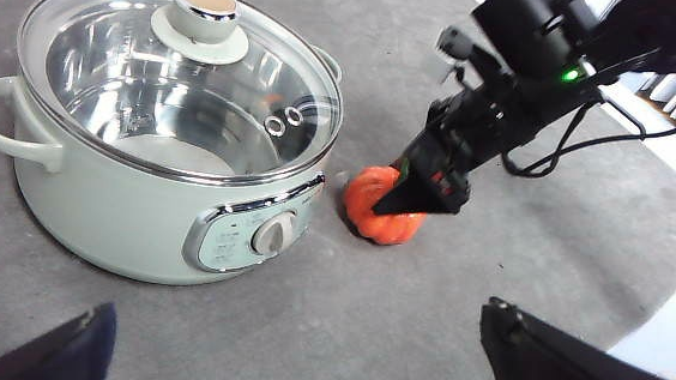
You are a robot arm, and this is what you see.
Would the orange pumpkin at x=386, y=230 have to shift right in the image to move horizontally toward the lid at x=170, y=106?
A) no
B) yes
A) no
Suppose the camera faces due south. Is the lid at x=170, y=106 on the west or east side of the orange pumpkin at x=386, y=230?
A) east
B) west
A) east
